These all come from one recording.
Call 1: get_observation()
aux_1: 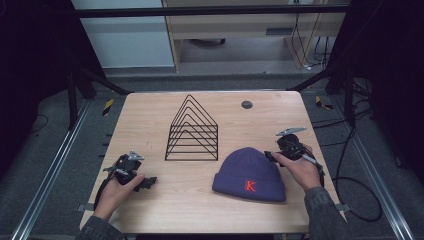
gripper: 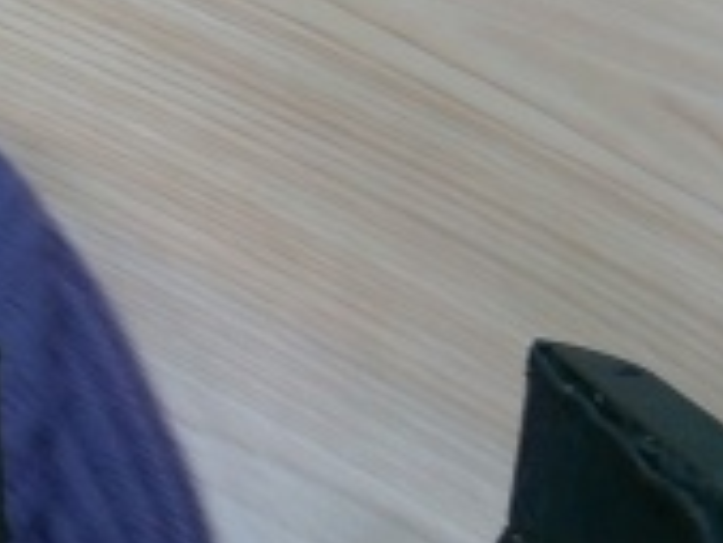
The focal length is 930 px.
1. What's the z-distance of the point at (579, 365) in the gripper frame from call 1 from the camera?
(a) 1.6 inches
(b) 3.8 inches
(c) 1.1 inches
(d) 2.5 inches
(b)
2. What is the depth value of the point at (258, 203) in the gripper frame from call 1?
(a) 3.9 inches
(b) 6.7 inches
(b)
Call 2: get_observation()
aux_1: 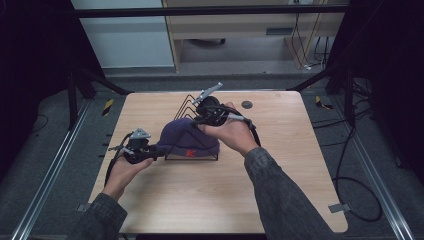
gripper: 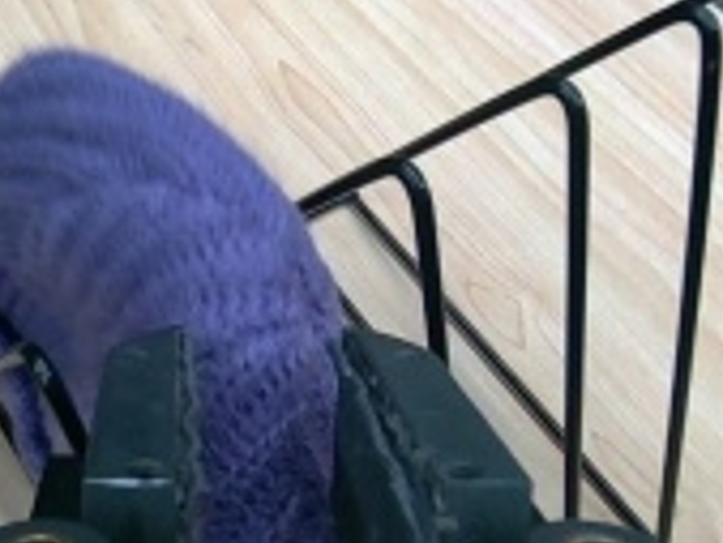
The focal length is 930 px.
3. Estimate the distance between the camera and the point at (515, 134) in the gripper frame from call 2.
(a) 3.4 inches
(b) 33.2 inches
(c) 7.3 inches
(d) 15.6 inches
(d)
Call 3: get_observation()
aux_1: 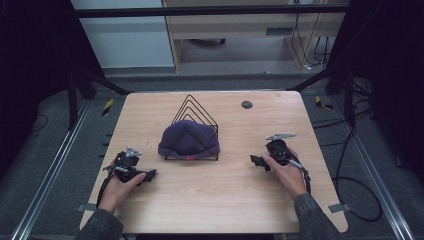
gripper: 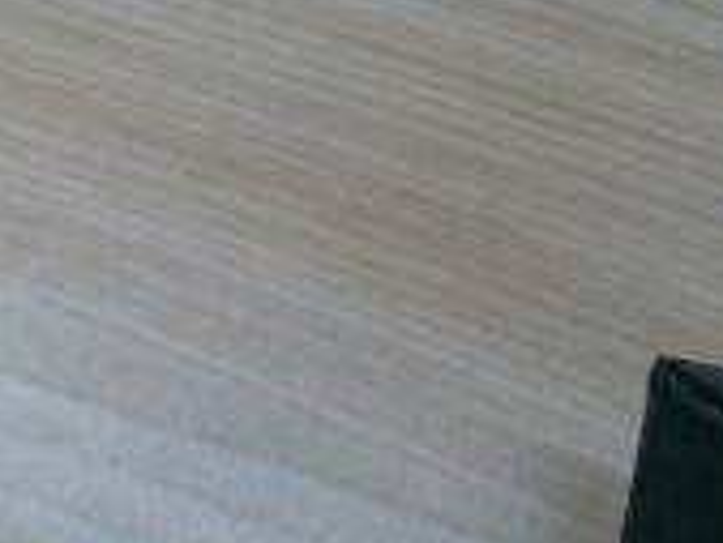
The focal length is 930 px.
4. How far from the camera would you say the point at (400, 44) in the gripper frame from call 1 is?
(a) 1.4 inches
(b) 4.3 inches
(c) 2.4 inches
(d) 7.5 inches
(d)
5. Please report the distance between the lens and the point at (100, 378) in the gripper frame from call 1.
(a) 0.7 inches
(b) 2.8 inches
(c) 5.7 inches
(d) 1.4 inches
(c)
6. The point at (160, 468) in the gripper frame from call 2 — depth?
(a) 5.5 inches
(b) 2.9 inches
(b)
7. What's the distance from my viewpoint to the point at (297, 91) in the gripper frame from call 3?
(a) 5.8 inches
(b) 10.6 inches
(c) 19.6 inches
(a)
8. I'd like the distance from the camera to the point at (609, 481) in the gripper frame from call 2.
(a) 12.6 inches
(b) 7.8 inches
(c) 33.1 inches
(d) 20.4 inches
(a)
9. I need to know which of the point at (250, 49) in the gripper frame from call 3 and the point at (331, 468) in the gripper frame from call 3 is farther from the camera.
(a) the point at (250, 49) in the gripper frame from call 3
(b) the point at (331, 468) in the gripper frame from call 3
(a)
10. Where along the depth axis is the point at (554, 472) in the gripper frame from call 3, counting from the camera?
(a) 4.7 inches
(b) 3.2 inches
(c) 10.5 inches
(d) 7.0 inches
(a)
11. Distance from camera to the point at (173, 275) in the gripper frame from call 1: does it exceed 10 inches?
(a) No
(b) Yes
(a)
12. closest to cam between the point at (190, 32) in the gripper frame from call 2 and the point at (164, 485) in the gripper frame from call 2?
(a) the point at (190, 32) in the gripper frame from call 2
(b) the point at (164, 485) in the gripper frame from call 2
(b)
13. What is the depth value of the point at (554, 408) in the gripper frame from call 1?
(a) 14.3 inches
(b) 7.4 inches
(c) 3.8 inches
(c)
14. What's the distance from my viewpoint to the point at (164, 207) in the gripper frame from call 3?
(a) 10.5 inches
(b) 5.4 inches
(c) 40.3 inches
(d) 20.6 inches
(b)
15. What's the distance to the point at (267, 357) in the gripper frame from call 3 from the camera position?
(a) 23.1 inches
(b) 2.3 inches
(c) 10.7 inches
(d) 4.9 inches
(d)
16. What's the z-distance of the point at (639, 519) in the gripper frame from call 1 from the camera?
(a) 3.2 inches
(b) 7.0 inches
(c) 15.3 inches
(a)
